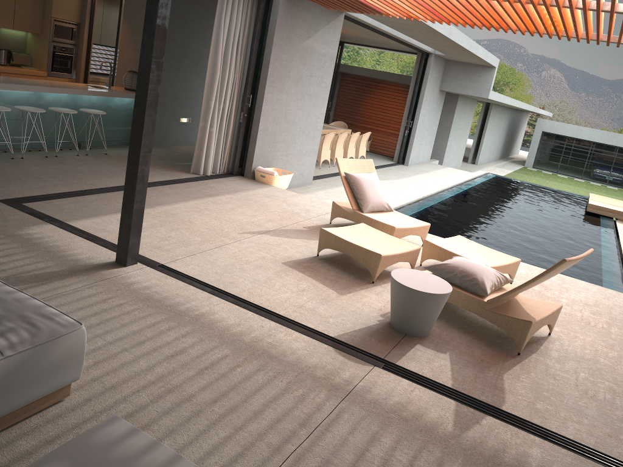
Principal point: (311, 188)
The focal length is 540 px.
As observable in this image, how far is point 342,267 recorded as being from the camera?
5243 millimetres

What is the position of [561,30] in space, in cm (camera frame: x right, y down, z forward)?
(311, -196, 667)

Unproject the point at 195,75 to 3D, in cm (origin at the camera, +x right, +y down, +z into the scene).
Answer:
(-214, -209, 994)

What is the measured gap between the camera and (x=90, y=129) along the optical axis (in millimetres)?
8403

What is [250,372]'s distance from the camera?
3.13m

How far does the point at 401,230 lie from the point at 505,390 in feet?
8.88

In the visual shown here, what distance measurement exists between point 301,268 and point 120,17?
742 cm

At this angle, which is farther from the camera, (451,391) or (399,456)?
(451,391)

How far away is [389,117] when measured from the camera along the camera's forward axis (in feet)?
67.6

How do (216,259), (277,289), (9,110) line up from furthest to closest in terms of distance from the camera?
(9,110)
(216,259)
(277,289)

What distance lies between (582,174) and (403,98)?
14551mm

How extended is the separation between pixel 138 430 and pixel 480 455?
175cm

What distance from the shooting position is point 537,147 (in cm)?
2994

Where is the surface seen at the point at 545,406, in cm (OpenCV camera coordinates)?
(149, 139, 342)

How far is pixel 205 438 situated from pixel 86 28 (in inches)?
362

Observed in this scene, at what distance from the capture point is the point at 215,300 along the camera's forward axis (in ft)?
13.0

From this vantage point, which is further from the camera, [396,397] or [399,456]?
[396,397]

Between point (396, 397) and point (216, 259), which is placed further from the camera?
point (216, 259)

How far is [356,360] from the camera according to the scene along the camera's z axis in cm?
349

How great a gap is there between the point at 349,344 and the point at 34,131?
19.7 feet

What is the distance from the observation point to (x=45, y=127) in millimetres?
7715

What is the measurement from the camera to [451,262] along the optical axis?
15.1ft

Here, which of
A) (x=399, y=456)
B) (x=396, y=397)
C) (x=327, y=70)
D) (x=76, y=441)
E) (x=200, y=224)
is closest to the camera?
(x=76, y=441)
